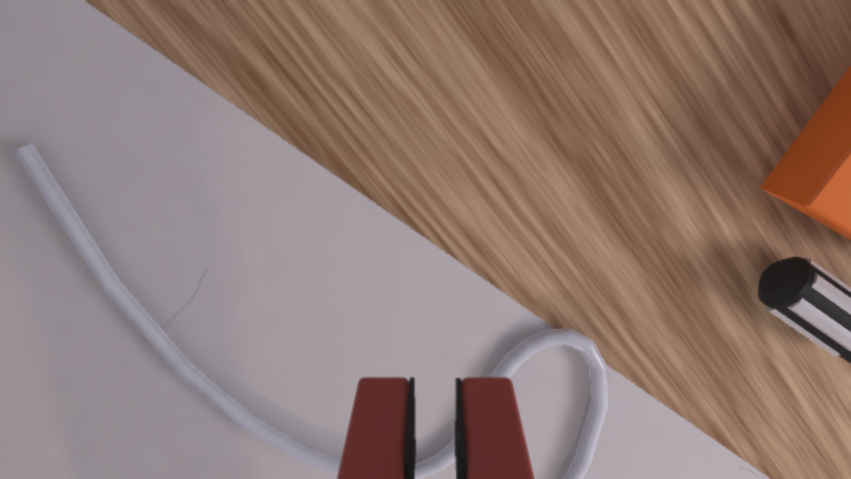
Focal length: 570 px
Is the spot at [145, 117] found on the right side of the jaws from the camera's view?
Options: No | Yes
No
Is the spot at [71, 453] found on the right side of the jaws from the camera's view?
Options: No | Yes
No
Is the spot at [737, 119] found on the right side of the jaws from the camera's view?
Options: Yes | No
Yes
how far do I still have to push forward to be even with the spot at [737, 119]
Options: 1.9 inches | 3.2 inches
3.2 inches
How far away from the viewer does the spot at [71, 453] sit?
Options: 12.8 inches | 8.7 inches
8.7 inches
